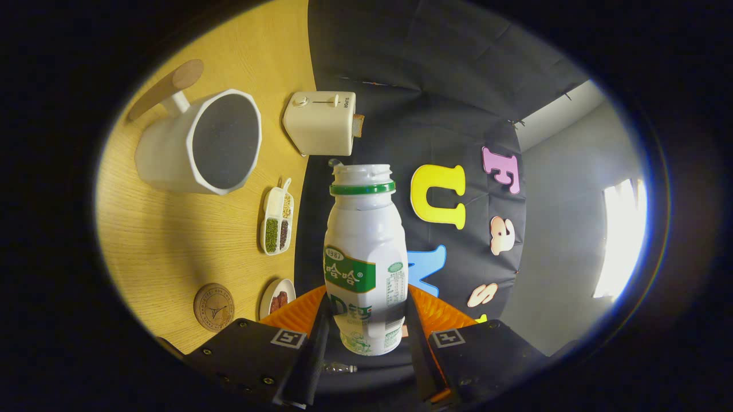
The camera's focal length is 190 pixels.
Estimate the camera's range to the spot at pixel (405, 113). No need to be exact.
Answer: 100 cm
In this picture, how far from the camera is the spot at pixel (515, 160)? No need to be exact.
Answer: 110 cm
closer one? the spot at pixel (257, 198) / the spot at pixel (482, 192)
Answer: the spot at pixel (257, 198)
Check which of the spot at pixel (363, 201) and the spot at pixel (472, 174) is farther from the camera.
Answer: the spot at pixel (472, 174)
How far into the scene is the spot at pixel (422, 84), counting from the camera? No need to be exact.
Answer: 97 cm
